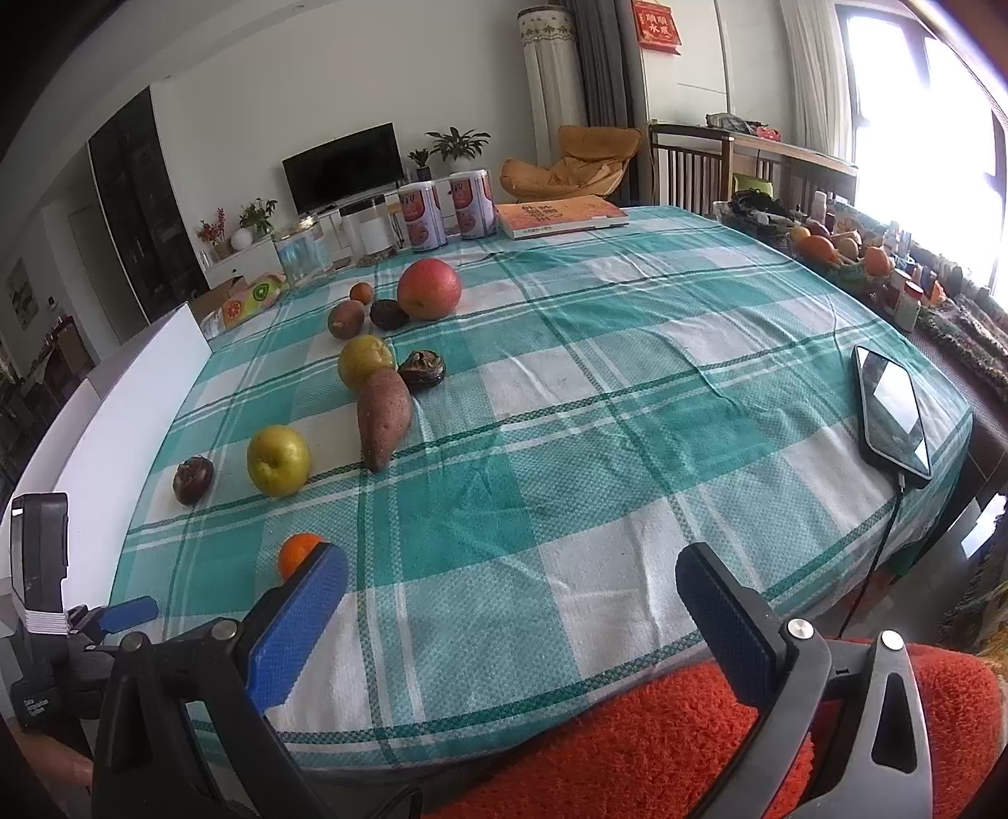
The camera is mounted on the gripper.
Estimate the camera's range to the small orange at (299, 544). Approx. 0.185 m.
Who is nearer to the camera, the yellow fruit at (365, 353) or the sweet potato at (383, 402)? The sweet potato.
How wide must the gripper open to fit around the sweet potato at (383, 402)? Approx. 0.038 m.
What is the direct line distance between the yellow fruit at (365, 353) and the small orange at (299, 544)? Approx. 0.164 m.
